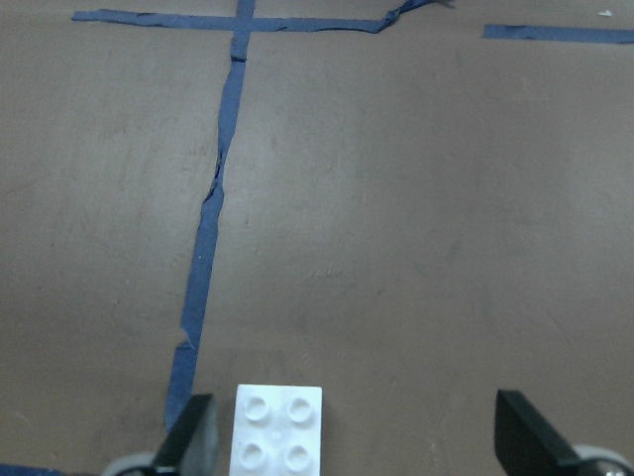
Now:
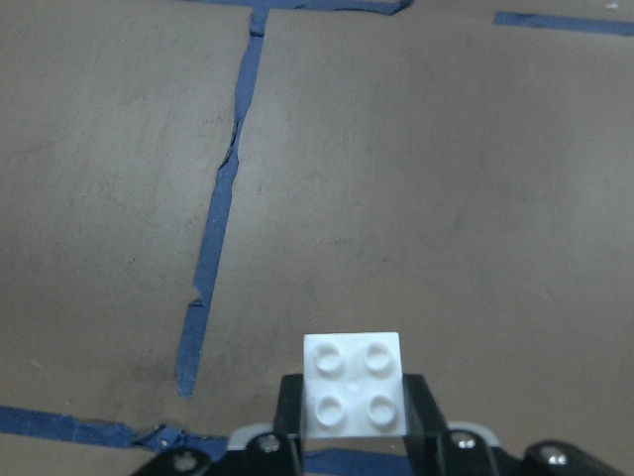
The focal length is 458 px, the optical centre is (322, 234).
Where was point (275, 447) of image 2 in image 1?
on the gripper
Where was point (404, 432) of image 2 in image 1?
on the gripper
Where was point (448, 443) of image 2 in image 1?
on the gripper
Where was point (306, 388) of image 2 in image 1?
moved
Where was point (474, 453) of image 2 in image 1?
on the gripper
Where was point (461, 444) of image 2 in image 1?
on the gripper
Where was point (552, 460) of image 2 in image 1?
on the gripper
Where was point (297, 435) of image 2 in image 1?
on the gripper
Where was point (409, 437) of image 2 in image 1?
on the gripper
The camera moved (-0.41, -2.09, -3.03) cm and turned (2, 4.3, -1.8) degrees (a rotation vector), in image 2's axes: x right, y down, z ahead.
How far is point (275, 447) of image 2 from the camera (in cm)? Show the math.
Match in image 1: it moves with the camera, so can't triangulate
Estimated depth ≈ 11.0 cm
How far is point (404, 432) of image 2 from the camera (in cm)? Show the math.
Match in image 1: it moves with the camera, so can't triangulate
Estimated depth ≈ 12.0 cm
